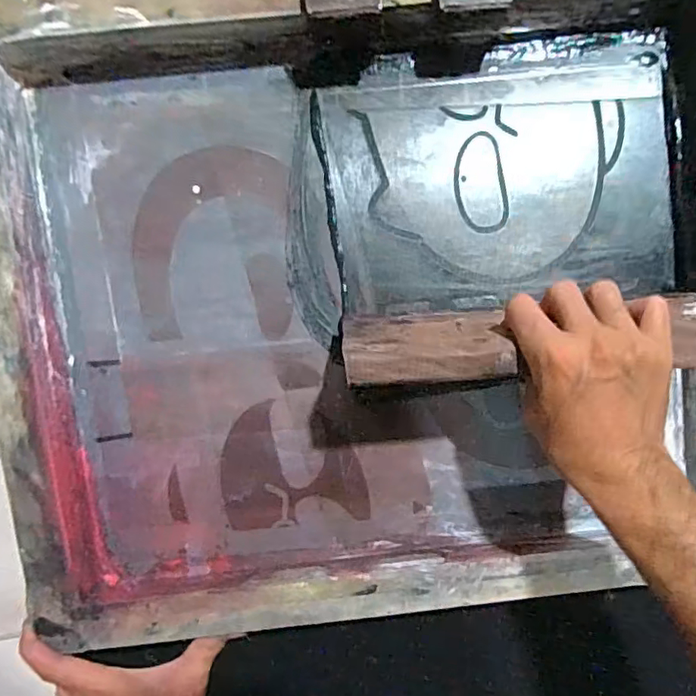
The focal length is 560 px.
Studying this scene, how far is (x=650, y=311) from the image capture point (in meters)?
0.33

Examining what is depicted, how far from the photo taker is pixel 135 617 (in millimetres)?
420

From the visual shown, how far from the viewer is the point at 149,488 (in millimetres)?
460

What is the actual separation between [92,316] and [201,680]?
11.88 inches

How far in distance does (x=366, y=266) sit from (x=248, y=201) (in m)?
0.10

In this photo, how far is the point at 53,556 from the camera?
428 mm

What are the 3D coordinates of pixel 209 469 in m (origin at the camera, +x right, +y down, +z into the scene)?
(-0.111, 0.105, 0.462)

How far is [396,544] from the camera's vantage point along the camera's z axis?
0.45 metres

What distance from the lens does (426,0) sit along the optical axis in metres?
0.43

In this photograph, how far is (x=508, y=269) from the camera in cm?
45.0

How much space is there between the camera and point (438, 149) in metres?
0.46

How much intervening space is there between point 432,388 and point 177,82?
11.85 inches

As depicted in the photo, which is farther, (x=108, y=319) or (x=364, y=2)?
(x=108, y=319)

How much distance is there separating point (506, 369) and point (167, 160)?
1.011 feet

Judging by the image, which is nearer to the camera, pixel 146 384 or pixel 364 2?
pixel 364 2

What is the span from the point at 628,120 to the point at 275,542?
0.44 m

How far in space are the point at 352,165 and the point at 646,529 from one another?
1.116ft

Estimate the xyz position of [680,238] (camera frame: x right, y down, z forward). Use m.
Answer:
(0.269, -0.084, 0.441)

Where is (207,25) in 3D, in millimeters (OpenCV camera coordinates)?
(-94, -219, 448)

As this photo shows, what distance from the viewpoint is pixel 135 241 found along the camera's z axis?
1.546ft
